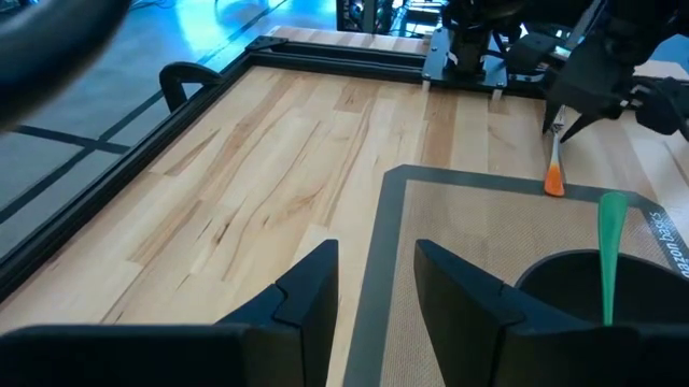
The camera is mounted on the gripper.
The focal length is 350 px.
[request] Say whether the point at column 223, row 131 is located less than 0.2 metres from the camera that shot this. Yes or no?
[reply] no
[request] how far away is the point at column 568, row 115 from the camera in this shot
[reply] roughly 49.6 centimetres
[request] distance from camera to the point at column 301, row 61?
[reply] roughly 60.8 centimetres
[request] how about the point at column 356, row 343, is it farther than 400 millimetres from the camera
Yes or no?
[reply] no
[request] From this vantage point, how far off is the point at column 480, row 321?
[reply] roughly 6.5 centimetres
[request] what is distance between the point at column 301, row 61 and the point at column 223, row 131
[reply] roughly 21.2 centimetres
